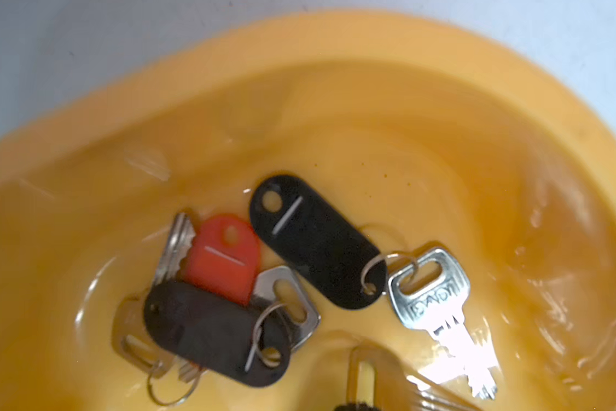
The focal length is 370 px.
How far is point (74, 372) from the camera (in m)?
0.12
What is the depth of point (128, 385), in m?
0.13
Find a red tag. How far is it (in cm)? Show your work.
Position in the image: (222, 261)
Edge pixels: (212, 292), (242, 220)
Span in pixels = √((242 - 212)² + (292 - 220)²) = 78 px
Physical span ≈ 2.3 cm
Distance from the camera = focal length · physical span / span in pixels = 370 · 2.3 / 78 = 10.9 cm
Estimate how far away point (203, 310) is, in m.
0.11
